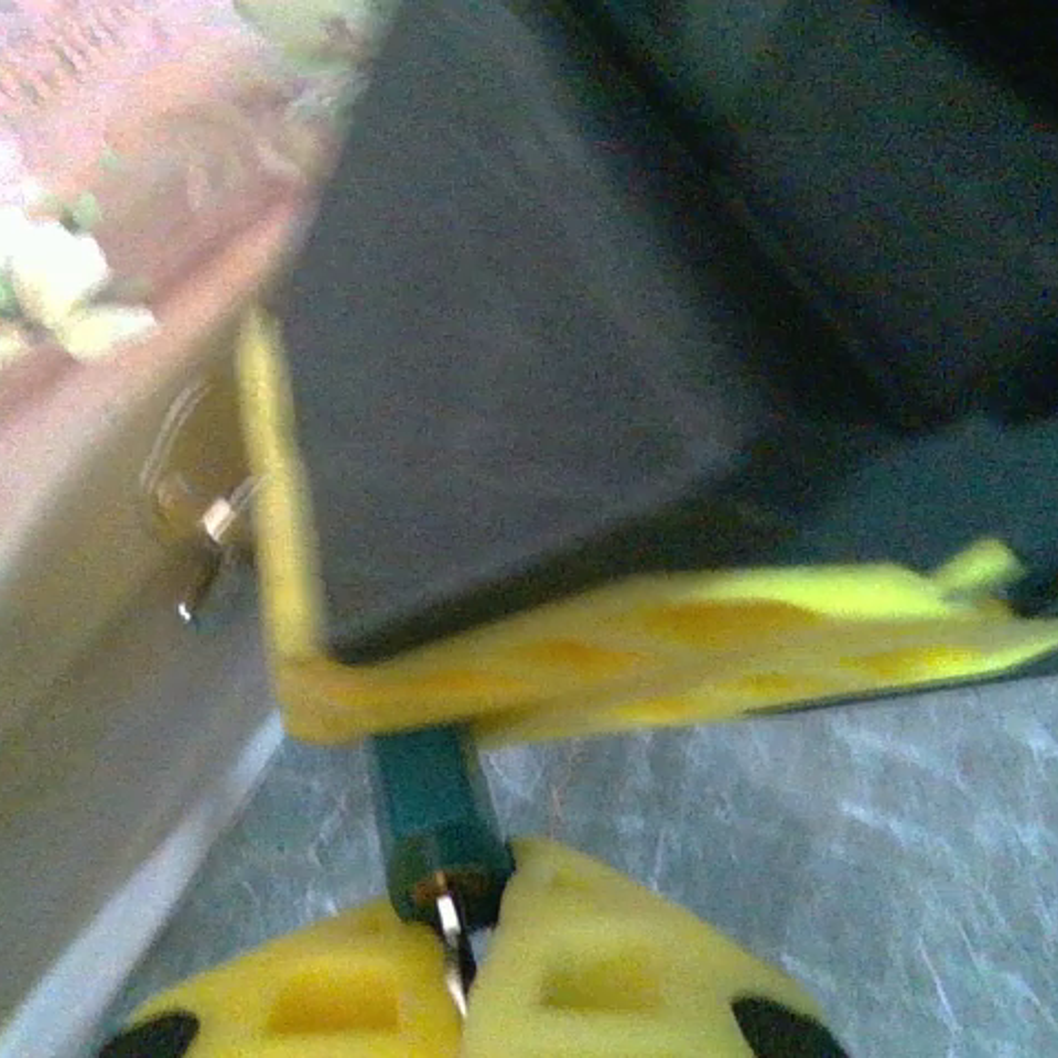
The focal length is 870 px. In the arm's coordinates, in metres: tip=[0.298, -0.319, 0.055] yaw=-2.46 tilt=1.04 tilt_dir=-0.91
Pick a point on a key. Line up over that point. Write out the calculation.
Key: pixel (452, 909)
Spot straight below the gripper: (469, 851)
Error right in the image ≈ -0.001 m
Error up in the image ≈ -0.009 m
Image right, in the arm's axes = (cos(yaw), sin(yaw)) = (cos(-2.46), sin(-2.46)) = (-0.777, -0.630)
Image up, in the arm's axes = (-sin(yaw), cos(yaw)) = (0.630, -0.777)
Move = error right × image right + error up × image up = -0.001 × (-0.777, -0.630) + (-0.009) × (0.630, -0.777) = (-0.005, 0.008) m
Target = tip + move = (0.298, -0.319) + (-0.005, 0.008) = (0.293, -0.311) m
Distance to move = √((-0.005)² + 0.008²) = 0.009 m
Already lined up (within 0.02 m)? 0.009 < 0.02, so yes
